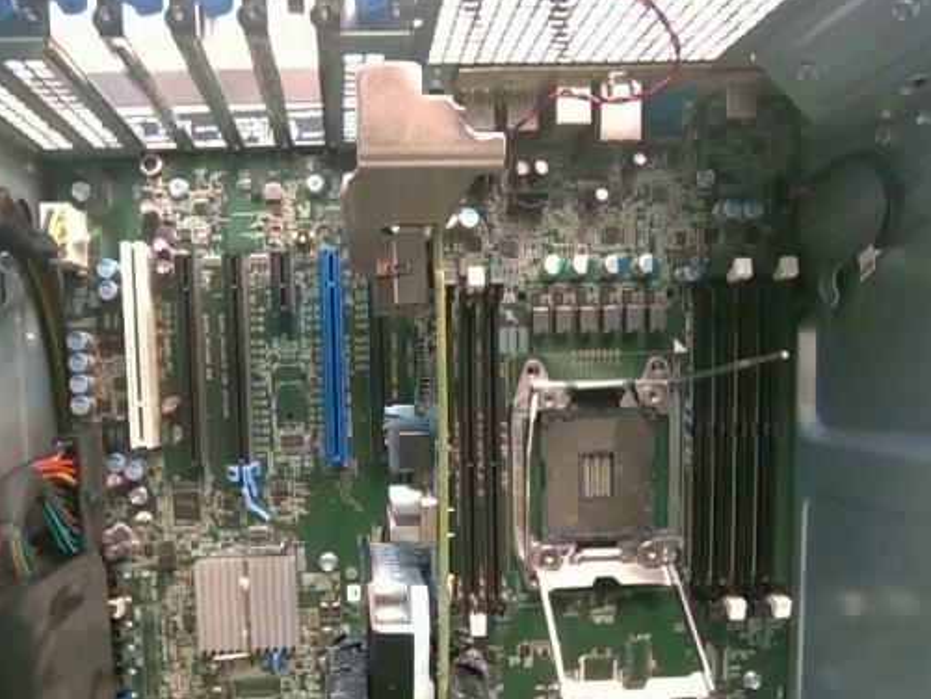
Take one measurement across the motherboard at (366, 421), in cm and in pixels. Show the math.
True span ≈ 31.6 cm
Opposite edges: (79, 418), (791, 426)
Span in pixels = √((791 - 79)² + (426 - 418)²) = 712 px
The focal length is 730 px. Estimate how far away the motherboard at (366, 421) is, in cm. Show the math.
Distance = focal length × true span / span in pixels = 730 × 31.6 / 712 = 32.4 cm
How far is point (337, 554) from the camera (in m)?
0.329
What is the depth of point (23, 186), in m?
0.294
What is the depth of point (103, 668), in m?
0.294
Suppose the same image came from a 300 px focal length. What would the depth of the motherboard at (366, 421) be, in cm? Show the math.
Distance = focal length × true span / span in pixels = 300 × 31.6 / 712 = 13.3 cm
